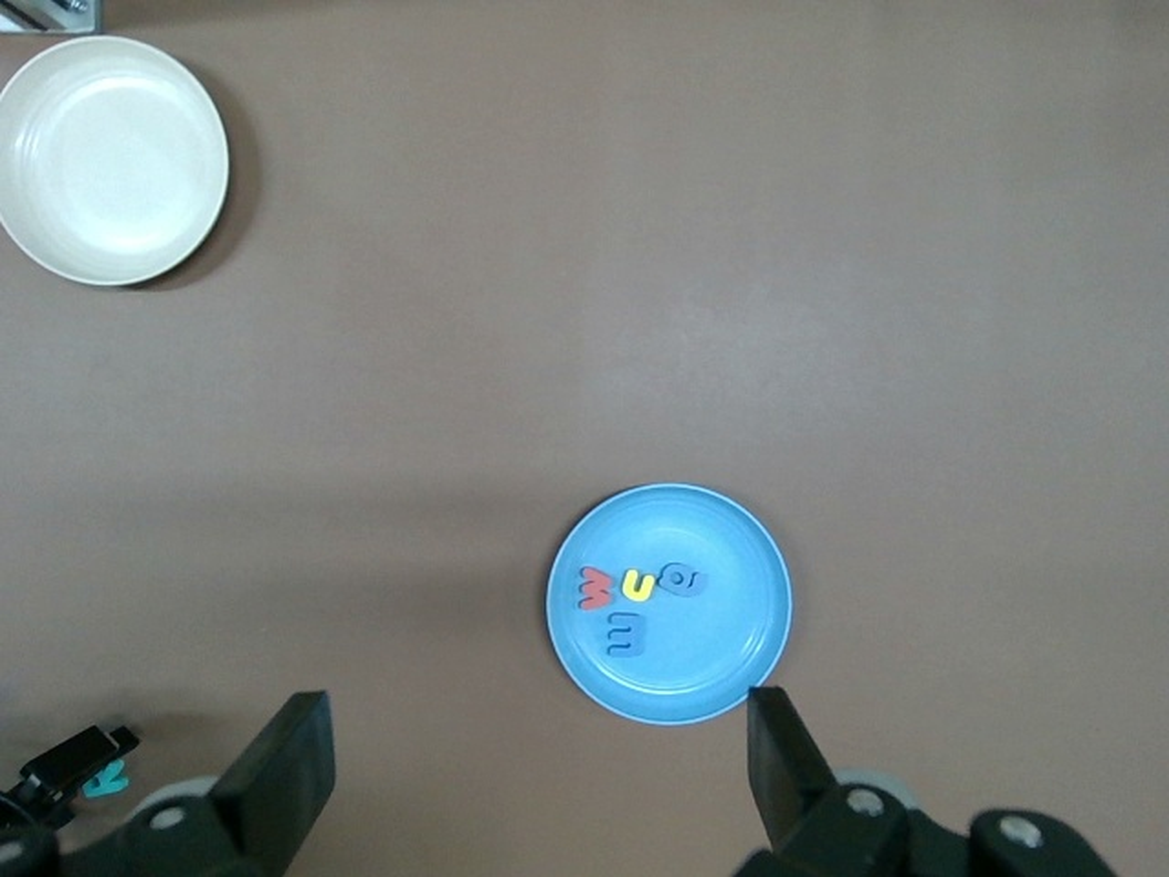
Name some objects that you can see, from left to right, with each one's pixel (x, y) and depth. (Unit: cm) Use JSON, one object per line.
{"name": "white plate", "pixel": [114, 165], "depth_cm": 59.4}
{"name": "red letter", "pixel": [594, 587], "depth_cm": 58.8}
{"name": "blue letter", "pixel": [627, 633], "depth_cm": 59.1}
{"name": "yellow letter", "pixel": [636, 587], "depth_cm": 58.8}
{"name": "blue plate", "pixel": [667, 603], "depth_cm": 59.0}
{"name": "blue letter", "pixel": [678, 580], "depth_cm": 58.8}

